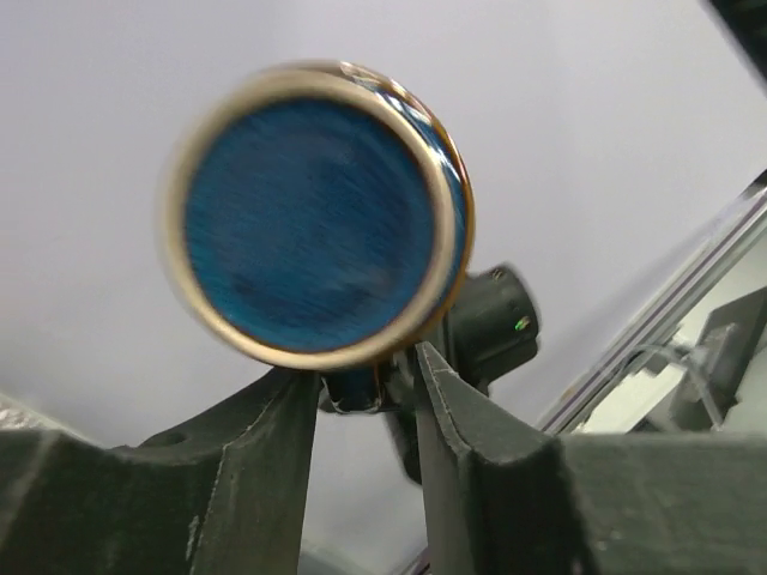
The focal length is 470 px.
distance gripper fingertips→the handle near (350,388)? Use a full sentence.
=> The gap between the jaw tips and the handle near (350,388) is about 0.7 inches.
